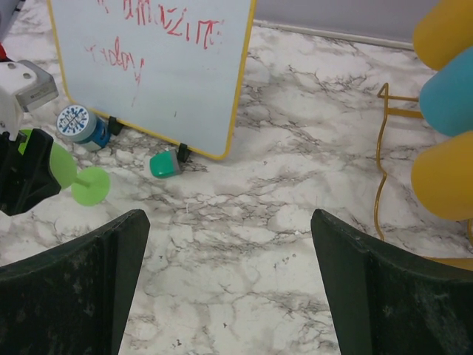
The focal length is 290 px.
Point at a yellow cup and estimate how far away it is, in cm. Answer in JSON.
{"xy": [442, 169], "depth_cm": 26.8}
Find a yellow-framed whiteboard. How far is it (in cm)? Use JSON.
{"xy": [158, 66], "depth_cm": 44.9}
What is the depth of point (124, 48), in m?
0.46
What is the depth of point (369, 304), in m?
0.08
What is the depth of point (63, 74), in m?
0.53
